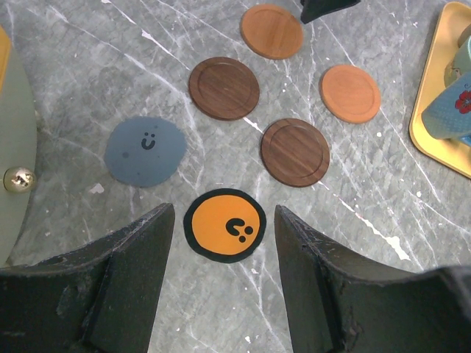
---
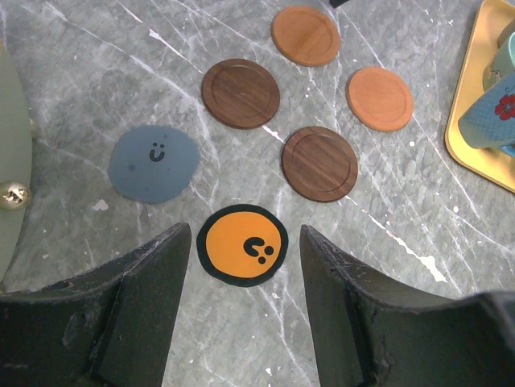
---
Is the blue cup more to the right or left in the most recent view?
right

